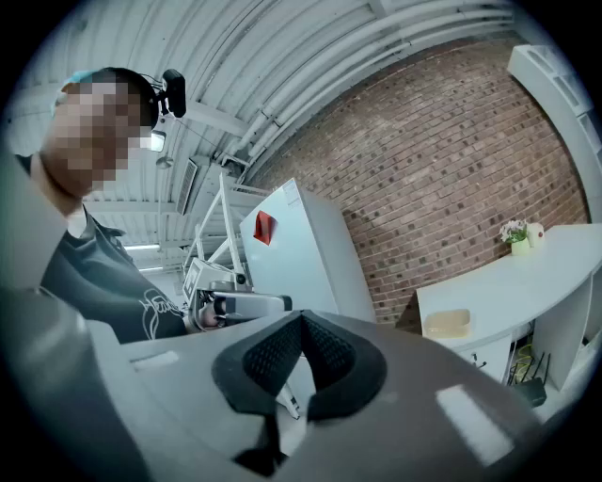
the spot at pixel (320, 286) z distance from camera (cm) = 54.6
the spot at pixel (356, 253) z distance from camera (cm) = 103.2
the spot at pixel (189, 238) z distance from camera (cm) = 292.4
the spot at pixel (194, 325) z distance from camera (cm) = 15.6
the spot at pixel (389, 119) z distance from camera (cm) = 78.6
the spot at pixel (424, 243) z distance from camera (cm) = 74.2
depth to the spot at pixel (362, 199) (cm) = 99.0
